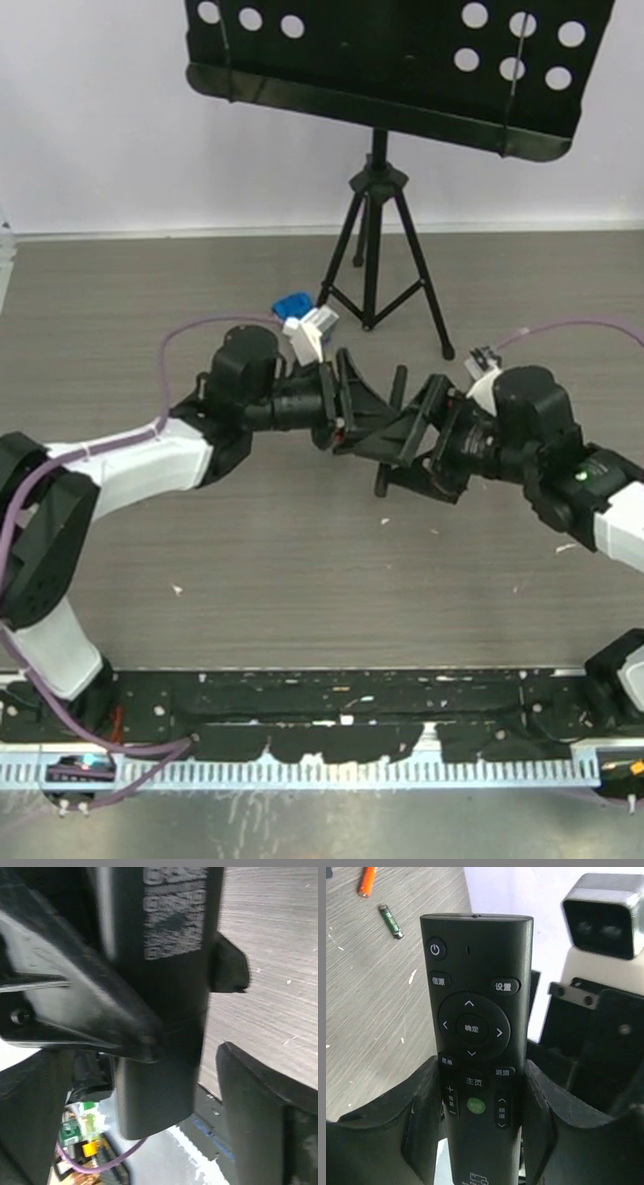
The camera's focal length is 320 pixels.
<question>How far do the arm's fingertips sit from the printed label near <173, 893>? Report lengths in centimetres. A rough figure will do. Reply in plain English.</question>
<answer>The gap between the jaw tips and the printed label near <173, 893> is about 8 cm.</answer>
